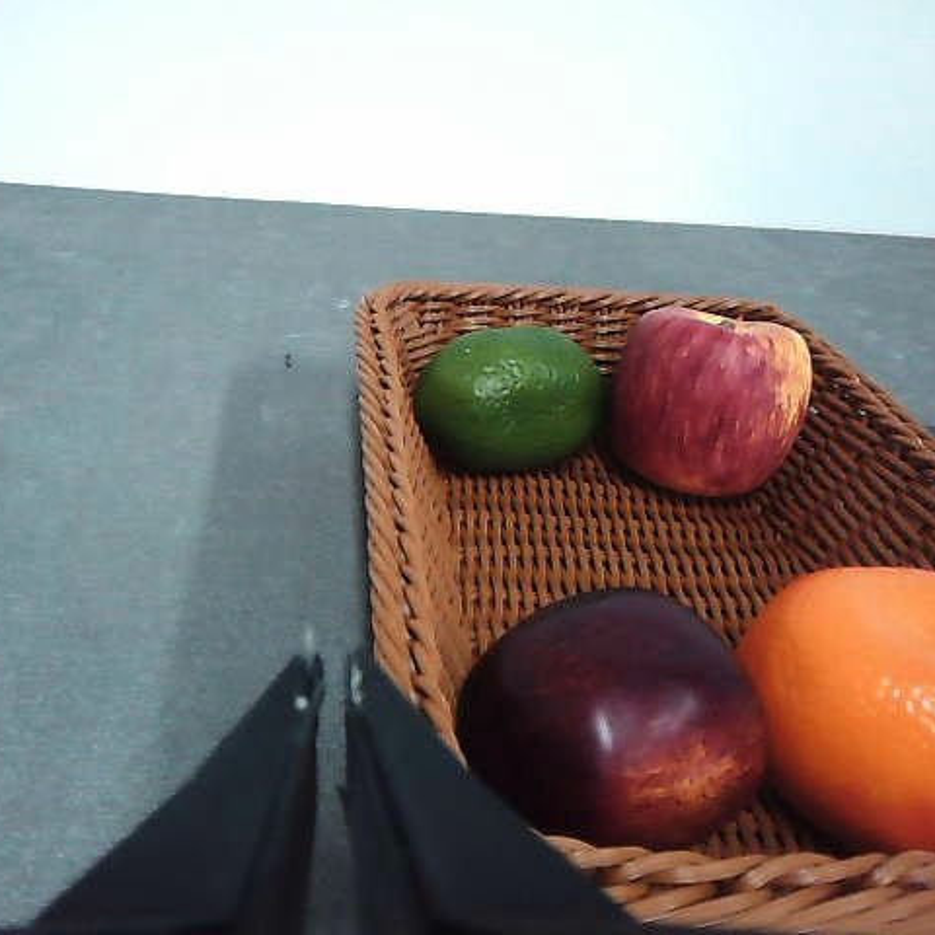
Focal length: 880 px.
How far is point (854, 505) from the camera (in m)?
0.318
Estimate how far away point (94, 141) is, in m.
0.690
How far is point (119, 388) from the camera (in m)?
0.434
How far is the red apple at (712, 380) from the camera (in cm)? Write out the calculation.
Actual size: about 6.6 cm
Endpoints: (693, 492), (723, 319)
Size in pixels = sqrt((723 - 693)^2 + (492 - 319)^2) = 176 px
Distance from the camera = focal length * actual size / size in pixels = 880 * 6.6 / 176 = 33.0 cm
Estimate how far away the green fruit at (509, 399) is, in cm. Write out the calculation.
Actual size: about 5.7 cm
Endpoints: (501, 327), (517, 471)
Size in pixels = sqrt((517 - 501)^2 + (471 - 327)^2) = 145 px
Distance from the camera = focal length * actual size / size in pixels = 880 * 5.7 / 145 = 34.6 cm
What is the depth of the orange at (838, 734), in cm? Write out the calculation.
Actual size: about 6.7 cm
Endpoints: (838, 569), (838, 836)
Size in pixels = 836 - 569 = 267 px
Distance from the camera = focal length * actual size / size in pixels = 880 * 6.7 / 267 = 22.1 cm
